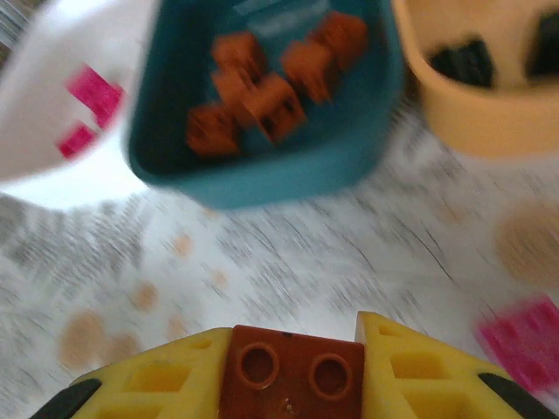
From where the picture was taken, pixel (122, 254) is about 259 millimeters away.
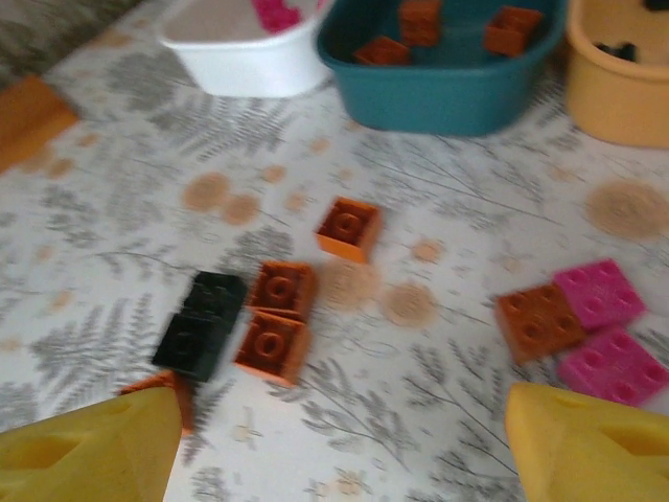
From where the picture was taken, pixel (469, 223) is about 258 millimeters away.
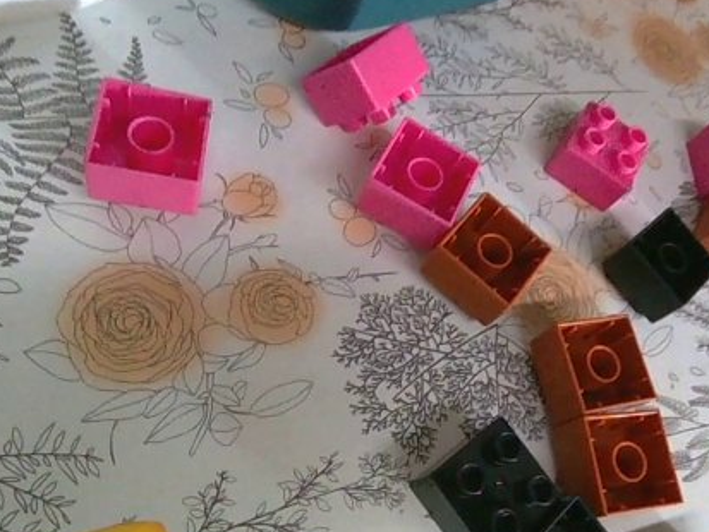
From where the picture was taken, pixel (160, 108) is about 215 millimeters away.
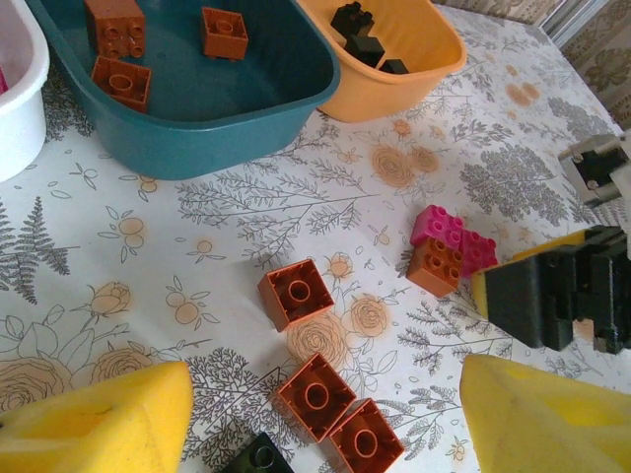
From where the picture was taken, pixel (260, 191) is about 269 millimeters away.
